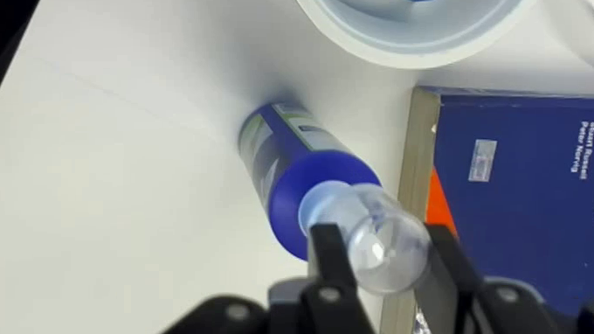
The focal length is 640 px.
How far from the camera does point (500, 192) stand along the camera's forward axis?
1.340 ft

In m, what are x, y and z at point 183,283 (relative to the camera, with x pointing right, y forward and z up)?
(-0.078, 0.432, -0.080)

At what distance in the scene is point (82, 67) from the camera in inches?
15.16

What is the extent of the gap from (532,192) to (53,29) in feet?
1.017

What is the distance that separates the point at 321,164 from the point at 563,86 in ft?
0.857

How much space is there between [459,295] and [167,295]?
12.90 inches

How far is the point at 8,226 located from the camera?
0.400m

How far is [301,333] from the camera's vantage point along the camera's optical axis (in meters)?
0.121

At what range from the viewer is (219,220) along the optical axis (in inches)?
16.75

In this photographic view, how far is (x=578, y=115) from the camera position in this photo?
404 mm

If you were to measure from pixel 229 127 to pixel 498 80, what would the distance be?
0.180 meters

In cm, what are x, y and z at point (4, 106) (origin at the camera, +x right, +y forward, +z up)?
(-17.7, 38.2, 3.7)

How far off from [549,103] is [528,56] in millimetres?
47

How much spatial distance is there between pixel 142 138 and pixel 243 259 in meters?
0.107

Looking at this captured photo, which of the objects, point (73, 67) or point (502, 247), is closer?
point (73, 67)

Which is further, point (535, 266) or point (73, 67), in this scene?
point (535, 266)

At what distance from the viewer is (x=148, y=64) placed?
1.286 ft

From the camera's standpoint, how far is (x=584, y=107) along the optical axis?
1.324 ft

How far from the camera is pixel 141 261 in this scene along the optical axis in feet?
1.387

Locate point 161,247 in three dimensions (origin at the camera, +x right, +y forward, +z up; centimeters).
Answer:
(-9.1, 42.3, -5.4)
